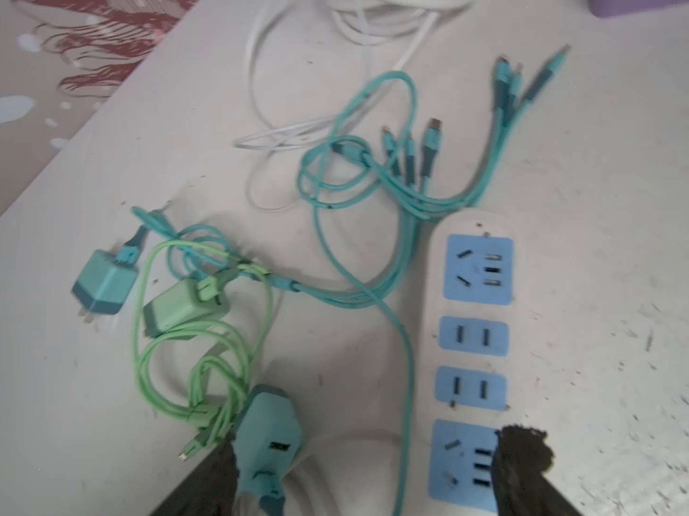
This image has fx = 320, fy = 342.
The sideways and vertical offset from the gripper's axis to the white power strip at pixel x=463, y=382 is 53 mm right and 28 mm down.
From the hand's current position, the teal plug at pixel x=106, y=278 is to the left.
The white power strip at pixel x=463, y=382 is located 83 mm from the end effector's fingertips.
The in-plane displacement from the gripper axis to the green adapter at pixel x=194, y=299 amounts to 119 mm left and 32 mm down.
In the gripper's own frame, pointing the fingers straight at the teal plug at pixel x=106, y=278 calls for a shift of 226 mm left and 43 mm down.
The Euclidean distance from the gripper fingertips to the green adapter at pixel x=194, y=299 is 187 mm.
